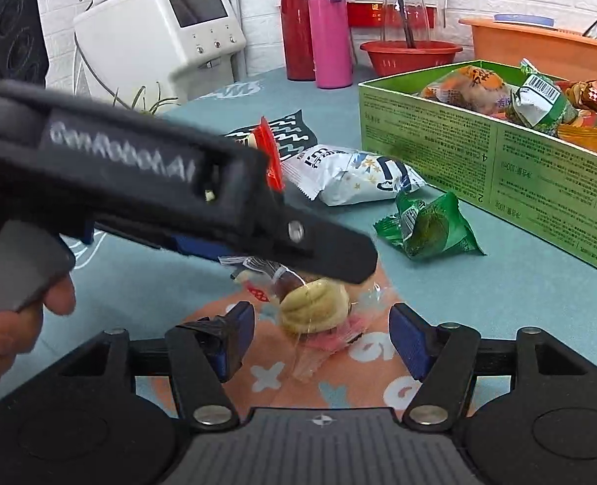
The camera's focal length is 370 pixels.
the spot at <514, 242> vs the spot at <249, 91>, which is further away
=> the spot at <249, 91>
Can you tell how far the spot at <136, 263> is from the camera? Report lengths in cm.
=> roughly 24.5 cm
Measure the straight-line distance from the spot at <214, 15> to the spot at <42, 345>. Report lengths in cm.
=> roughly 79.5 cm
